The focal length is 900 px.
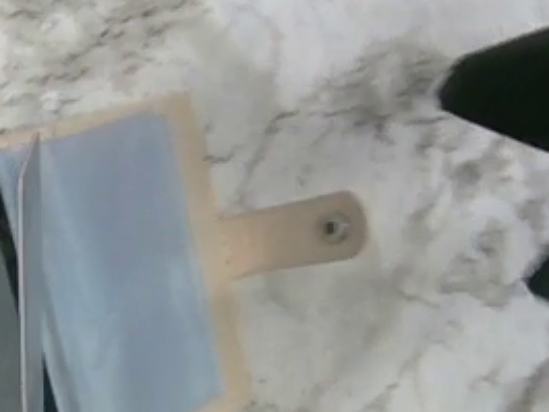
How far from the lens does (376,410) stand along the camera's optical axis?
376mm

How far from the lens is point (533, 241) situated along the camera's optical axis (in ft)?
1.62

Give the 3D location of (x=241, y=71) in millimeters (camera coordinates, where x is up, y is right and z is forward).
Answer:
(46, -13, 325)

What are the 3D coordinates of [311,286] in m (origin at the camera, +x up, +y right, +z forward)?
(-0.031, 0.013, 0.348)

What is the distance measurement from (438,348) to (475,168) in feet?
0.29

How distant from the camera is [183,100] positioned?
301 mm

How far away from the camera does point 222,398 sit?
29.8cm

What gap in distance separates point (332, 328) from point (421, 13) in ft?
0.49

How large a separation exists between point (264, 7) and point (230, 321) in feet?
0.37

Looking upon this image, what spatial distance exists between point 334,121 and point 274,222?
73 millimetres

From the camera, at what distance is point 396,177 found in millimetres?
399

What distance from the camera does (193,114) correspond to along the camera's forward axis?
0.30 m

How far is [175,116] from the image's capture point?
0.30 meters

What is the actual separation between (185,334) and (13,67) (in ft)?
0.32

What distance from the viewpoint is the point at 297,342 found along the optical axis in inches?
13.32

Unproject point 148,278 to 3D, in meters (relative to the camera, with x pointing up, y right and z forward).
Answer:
(-0.022, -0.038, 0.272)

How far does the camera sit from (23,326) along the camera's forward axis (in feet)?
0.73
